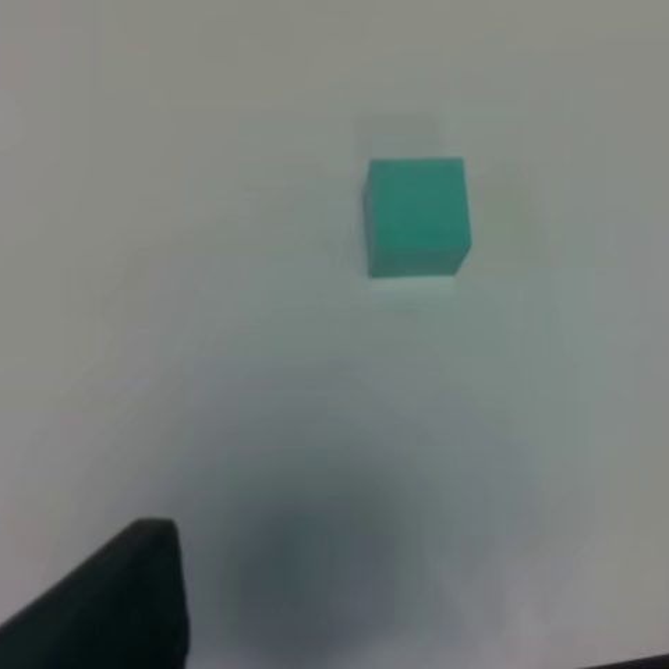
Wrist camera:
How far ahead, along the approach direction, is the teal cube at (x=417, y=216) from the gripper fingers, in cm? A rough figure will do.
Depth-wise, along the approach, the teal cube at (x=417, y=216) lies in front of the fingers by 23 cm.
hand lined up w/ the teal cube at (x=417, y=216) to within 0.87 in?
yes
